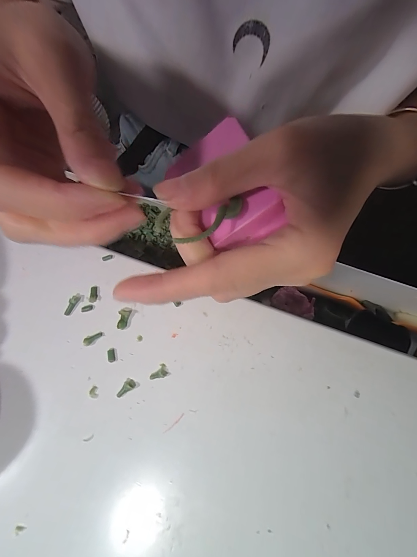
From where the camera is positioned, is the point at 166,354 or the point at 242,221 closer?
the point at 242,221

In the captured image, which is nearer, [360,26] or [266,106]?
[360,26]

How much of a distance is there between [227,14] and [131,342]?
20.4 centimetres

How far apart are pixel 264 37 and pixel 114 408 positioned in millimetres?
235

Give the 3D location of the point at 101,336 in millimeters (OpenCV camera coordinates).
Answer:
(-66, 36, 168)

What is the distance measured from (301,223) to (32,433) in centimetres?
17.7

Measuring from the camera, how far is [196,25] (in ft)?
0.52

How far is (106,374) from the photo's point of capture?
16.2 centimetres

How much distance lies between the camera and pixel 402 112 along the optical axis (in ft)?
0.65

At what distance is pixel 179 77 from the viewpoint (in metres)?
0.19

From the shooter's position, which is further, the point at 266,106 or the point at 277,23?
the point at 266,106

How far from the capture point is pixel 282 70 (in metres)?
0.17

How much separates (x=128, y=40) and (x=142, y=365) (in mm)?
226

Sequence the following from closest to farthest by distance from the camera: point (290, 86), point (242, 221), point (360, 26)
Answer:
point (242, 221), point (360, 26), point (290, 86)

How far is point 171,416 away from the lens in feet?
0.51

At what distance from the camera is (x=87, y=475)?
148 mm

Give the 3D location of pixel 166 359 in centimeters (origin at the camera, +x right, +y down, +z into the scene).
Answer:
(-2.6, 5.0, 16.6)

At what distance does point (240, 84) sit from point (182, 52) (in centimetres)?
4.2

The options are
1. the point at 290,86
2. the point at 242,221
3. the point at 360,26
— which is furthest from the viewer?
the point at 290,86

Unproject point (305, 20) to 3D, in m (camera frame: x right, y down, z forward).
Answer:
(0.052, -0.139, 0.147)

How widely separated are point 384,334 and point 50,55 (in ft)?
0.99

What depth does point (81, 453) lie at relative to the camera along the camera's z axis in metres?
0.15

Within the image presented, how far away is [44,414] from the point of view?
15.4 centimetres
